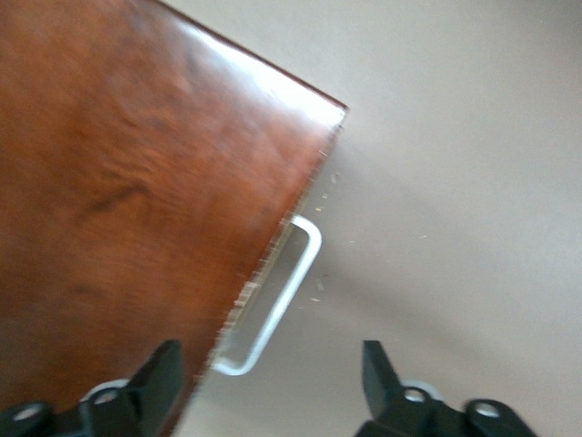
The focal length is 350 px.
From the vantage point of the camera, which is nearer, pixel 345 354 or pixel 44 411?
pixel 44 411

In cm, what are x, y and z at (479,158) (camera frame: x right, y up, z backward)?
(23.4, 8.0, -44.1)

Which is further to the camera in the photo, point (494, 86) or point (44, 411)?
point (494, 86)

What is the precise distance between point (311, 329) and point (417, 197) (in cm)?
22.8

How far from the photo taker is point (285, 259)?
1.544ft

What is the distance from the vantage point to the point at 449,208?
0.45 m

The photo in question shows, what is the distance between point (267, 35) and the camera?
421 millimetres

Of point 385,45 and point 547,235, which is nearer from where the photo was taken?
point 385,45

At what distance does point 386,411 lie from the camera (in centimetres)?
10.3

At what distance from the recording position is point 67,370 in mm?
278

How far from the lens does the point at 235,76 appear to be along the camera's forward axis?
0.23 metres

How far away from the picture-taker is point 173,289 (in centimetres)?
26.2

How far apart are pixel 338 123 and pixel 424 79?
0.821ft

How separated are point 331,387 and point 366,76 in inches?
16.65

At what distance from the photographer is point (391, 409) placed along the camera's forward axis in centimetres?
10.3

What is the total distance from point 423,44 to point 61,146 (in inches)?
15.55

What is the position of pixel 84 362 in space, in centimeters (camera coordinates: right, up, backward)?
(-16.6, -11.1, -27.6)
